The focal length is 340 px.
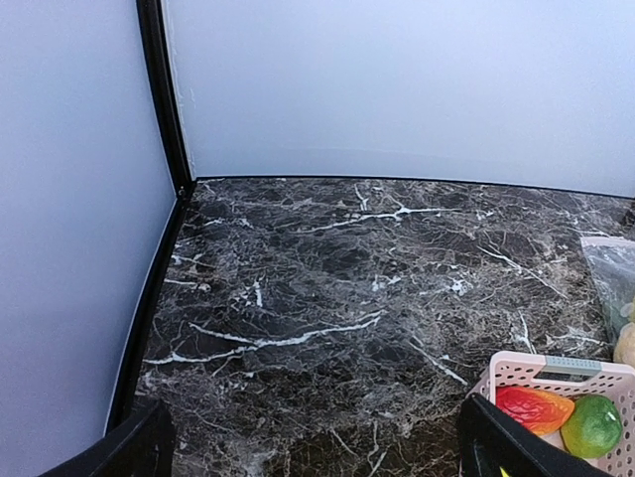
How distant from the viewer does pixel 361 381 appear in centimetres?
34.0

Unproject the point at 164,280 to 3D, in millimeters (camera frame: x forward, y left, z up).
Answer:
(430, 195, -55)

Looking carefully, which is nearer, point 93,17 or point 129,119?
point 93,17

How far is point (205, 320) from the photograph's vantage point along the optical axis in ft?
1.274

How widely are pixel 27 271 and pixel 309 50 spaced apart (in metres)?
0.471

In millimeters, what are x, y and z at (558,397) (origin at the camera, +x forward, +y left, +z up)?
(266, -263, -165)

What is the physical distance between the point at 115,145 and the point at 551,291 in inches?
25.16

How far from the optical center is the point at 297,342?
0.373 m

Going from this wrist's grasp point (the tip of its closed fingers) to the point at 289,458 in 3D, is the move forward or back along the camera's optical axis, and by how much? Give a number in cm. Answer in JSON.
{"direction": "forward", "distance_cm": 18.7}

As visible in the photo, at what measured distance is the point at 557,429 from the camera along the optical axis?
0.844 feet

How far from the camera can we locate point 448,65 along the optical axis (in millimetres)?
480

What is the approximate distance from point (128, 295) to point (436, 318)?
38.7cm

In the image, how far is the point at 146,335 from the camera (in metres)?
0.368

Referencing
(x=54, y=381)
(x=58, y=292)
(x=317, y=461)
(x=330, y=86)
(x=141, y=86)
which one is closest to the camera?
(x=54, y=381)

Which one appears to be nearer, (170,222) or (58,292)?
(58,292)

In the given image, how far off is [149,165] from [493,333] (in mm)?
539

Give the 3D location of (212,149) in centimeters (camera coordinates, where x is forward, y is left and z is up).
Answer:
(58.3, 17.3, 16.3)

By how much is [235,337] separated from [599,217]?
76.2cm

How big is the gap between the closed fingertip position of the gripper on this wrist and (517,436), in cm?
5.7

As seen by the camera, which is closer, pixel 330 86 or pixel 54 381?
pixel 54 381

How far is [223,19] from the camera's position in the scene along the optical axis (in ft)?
1.411

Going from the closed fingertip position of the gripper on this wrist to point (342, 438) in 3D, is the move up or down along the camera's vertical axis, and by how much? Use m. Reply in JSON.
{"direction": "down", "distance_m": 0.140}

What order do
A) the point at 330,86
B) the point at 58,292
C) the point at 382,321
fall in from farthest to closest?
the point at 330,86 → the point at 382,321 → the point at 58,292

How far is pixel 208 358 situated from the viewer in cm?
35.3

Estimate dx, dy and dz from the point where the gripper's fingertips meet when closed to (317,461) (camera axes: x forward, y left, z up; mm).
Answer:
(186, -5, -156)

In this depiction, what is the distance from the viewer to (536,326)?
380 mm

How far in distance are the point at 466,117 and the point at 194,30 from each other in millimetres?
483
